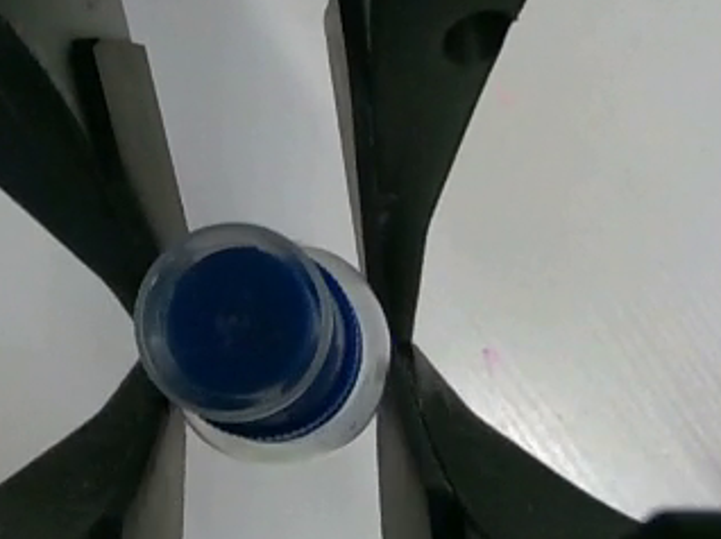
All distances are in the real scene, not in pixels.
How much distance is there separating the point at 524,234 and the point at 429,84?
0.912 feet

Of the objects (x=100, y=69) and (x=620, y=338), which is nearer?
(x=100, y=69)

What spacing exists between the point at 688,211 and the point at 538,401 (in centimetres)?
10.0

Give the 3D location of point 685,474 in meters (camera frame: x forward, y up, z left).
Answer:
(0.361, -0.080, -0.126)

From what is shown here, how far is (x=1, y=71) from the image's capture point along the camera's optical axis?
0.288ft

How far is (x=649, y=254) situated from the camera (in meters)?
0.38

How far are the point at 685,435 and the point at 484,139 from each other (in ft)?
0.47

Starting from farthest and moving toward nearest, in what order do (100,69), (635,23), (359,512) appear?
1. (635,23)
2. (359,512)
3. (100,69)

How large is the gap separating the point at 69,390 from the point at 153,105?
270mm

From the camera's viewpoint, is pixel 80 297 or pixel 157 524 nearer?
pixel 157 524

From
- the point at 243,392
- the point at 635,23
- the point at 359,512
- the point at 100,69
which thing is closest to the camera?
the point at 243,392

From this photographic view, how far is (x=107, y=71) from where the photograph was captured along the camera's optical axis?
110 millimetres

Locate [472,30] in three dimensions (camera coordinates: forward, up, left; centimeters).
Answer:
(10.0, 2.7, -1.3)

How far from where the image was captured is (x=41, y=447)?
37.3cm

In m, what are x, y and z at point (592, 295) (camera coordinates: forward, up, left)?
(0.373, -0.010, -0.094)

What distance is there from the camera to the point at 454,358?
37.2 cm

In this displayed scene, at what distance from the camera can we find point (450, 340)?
1.222 feet

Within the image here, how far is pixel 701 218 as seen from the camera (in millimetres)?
376

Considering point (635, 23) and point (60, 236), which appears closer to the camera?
point (60, 236)

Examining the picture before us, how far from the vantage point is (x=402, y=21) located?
0.09 meters

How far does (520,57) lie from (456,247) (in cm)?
8.9

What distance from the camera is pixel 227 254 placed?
82 millimetres

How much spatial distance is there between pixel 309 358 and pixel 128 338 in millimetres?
308
